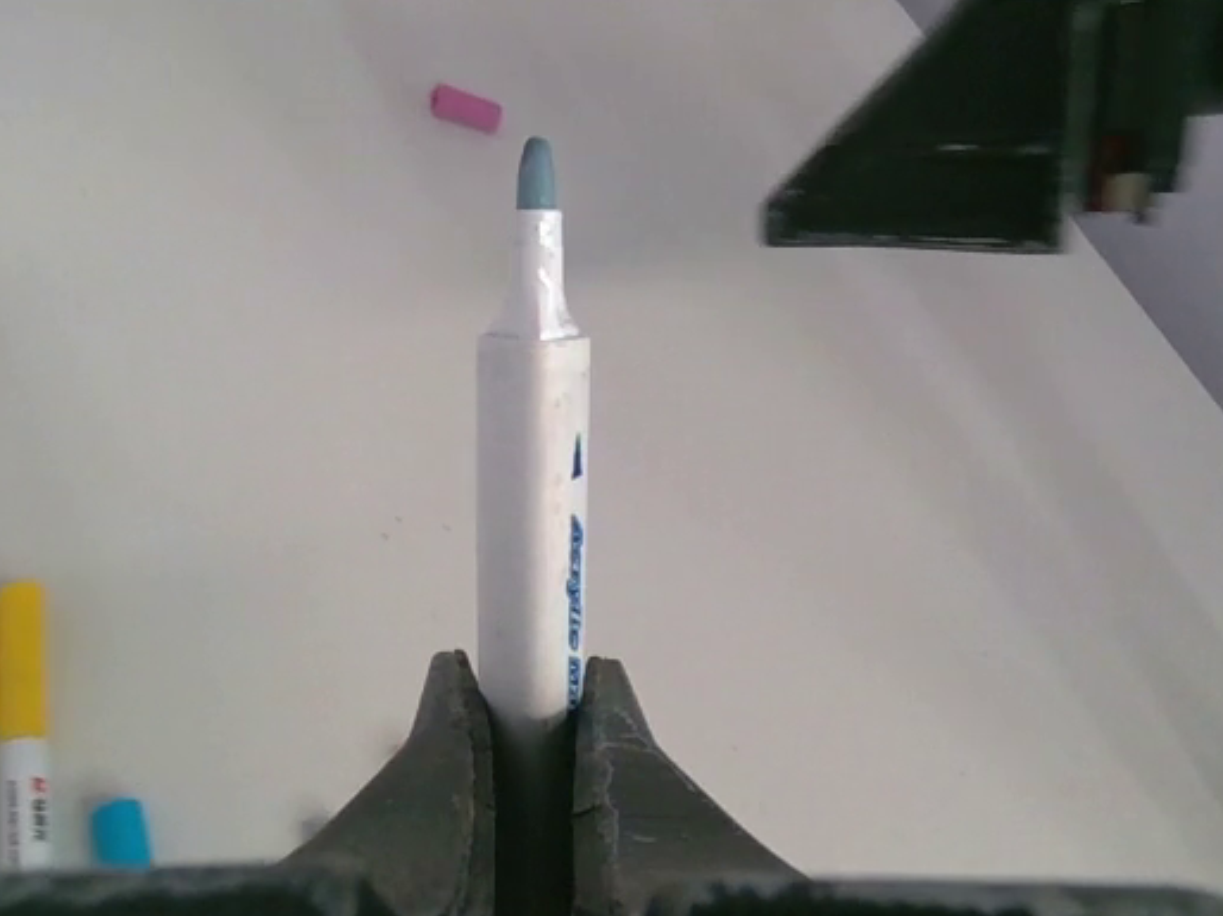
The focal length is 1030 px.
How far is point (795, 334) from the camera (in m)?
0.486
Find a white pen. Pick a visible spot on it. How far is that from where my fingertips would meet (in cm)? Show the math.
Where the fingertips would meet: at (544, 681), depth ≈ 14.9 cm
White pen: at (531, 346), depth ≈ 10.7 cm
Ahead = object depth - fingertip depth = 10.7 - 14.9 = -4.2 cm
Right of the fingertips ≈ -0.1 cm
Down from the fingertips ≈ -4.0 cm
Total distance = √(ahead² + right² + down²) = √((-4.2)² + (-0.1)² + (-4.0)²) = 5.8 cm
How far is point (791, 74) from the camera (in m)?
0.623
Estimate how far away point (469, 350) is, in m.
0.383
